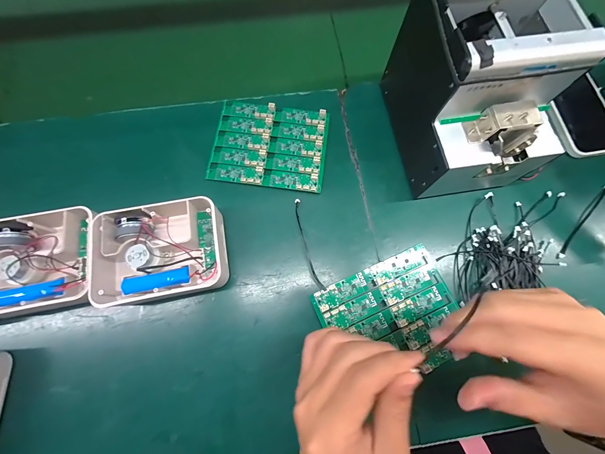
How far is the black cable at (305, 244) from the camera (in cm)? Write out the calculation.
Opposite edges: (294, 200), (320, 289)
Actual size ≈ 11.1 cm
Size in the image = √((320 - 294)² + (289 - 200)²) = 93 px
Focal length ≈ 260 px
Depth = focal length × actual size / size in the image = 260 × 11.1 / 93 = 31.0 cm
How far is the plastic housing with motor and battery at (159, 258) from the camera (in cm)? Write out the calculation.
Opposite edges: (88, 265), (226, 242)
Actual size ≈ 15.4 cm
Size in the image = √((226 - 88)² + (265 - 242)²) = 140 px
Depth = focal length × actual size / size in the image = 260 × 15.4 / 140 = 28.6 cm
